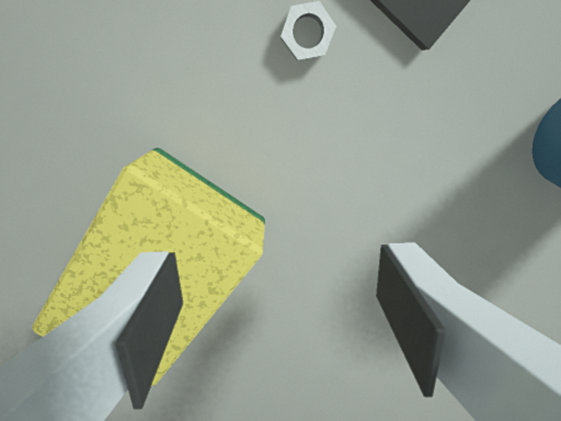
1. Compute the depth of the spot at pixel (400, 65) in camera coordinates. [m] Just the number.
0.147
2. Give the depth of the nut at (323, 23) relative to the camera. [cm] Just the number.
13.2
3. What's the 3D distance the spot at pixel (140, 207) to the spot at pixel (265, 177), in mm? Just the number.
61
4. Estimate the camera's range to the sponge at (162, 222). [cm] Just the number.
13.6
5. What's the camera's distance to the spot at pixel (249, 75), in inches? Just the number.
5.8
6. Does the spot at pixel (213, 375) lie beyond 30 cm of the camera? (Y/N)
N.
